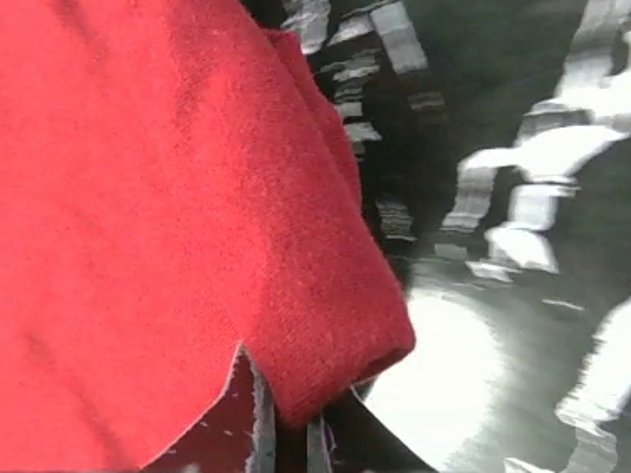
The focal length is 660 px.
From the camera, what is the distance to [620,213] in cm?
16.8

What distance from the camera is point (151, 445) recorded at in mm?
186

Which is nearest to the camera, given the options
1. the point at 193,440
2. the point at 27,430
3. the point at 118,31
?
the point at 193,440

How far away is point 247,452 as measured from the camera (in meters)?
0.08

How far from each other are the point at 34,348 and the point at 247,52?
123 millimetres

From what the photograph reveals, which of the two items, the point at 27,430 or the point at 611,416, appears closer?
the point at 611,416

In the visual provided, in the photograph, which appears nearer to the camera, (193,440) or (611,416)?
(193,440)

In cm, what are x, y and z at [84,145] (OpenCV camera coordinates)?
(-6.4, -2.5, 18.2)

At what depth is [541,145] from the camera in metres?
0.17

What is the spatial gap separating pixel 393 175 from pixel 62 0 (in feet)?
0.33

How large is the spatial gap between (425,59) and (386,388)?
0.10m

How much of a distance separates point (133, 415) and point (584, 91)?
150 mm

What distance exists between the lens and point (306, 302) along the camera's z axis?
0.367ft

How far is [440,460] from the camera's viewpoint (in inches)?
7.91

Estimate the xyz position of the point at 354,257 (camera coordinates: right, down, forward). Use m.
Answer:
(0.007, 0.004, 0.116)

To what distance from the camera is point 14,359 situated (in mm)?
205

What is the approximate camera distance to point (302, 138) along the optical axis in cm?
12.7
